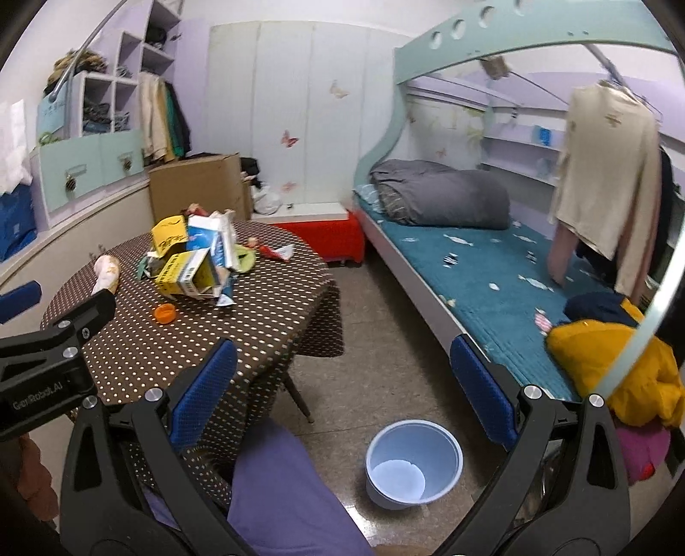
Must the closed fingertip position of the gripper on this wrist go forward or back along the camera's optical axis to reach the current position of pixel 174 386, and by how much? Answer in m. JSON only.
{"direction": "back", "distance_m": 0.060}

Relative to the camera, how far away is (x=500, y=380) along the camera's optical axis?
73 mm

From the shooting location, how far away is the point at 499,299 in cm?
80.8

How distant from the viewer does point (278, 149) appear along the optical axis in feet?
5.61

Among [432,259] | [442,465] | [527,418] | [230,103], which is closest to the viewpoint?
[527,418]

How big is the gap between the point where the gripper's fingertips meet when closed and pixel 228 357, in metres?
0.06

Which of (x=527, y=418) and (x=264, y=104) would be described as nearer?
(x=527, y=418)

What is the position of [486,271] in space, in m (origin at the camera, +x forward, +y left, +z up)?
(0.998, -0.593, -0.033)

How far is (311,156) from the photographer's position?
5.854 feet

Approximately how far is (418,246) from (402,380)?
60.1 cm

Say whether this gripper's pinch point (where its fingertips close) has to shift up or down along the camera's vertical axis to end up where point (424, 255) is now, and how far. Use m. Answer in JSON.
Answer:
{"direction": "up", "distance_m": 0.075}

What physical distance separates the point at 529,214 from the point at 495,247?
0.74m

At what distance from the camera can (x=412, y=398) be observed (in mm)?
925

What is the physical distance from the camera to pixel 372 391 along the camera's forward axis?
0.97 meters

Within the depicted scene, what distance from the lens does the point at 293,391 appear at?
69.1cm

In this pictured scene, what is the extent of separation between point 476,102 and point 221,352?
2.45 meters

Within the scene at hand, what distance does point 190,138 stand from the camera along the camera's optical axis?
4.770 feet

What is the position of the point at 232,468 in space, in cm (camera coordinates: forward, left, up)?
(28.4, 17.3, -31.3)

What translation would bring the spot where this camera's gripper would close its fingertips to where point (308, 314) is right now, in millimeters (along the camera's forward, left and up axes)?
(195, 47, -27)

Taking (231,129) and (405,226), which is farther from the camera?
(231,129)

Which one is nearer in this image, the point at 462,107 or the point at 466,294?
the point at 466,294

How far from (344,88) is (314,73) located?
24.1cm

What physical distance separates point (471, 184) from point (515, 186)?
633mm

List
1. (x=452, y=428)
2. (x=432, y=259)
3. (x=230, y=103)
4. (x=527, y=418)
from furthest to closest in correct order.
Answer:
1. (x=230, y=103)
2. (x=432, y=259)
3. (x=452, y=428)
4. (x=527, y=418)

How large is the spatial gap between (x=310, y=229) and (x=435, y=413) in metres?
1.27

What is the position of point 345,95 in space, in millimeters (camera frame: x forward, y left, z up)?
(1615, 1, 1201)

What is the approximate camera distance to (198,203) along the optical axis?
3.670 ft
